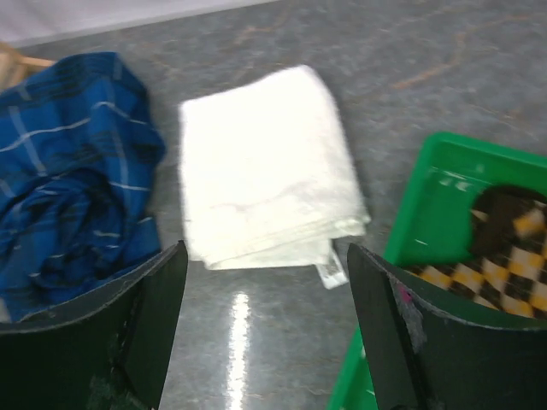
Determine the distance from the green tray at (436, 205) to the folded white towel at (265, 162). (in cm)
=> 19.9
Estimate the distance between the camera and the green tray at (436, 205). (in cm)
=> 37.2
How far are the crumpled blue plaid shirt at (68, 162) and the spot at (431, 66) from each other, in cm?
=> 45.6
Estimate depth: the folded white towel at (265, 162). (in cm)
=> 39.1
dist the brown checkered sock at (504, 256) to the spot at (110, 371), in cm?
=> 36.6
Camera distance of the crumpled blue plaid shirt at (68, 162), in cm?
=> 38.9
